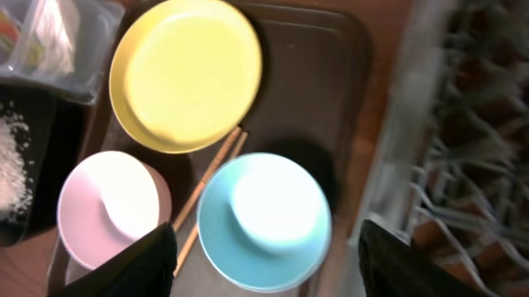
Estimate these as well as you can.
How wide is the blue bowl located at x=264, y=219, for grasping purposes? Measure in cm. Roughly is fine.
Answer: 12 cm
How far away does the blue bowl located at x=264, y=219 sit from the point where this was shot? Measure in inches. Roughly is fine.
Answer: 11 in
